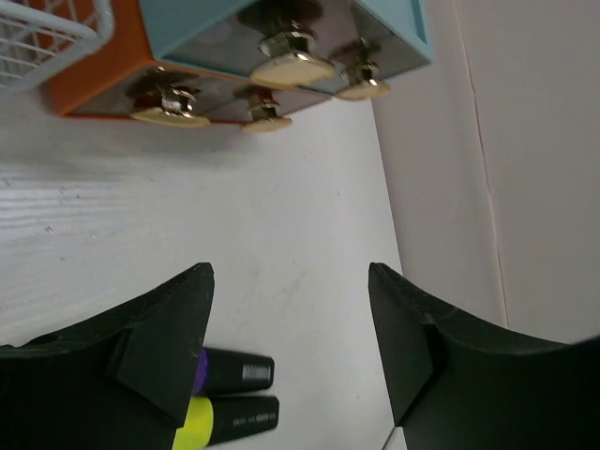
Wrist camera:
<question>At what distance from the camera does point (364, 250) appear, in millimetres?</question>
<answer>~474 millimetres.</answer>
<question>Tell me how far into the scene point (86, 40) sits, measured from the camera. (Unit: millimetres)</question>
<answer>~127 millimetres.</answer>
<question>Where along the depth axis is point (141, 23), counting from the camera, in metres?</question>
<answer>~0.131 metres.</answer>
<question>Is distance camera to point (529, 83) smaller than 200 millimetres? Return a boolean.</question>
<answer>False</answer>
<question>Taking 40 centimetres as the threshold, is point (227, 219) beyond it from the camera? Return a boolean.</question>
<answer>False</answer>
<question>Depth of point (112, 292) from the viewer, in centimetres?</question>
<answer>~18.9 centimetres.</answer>
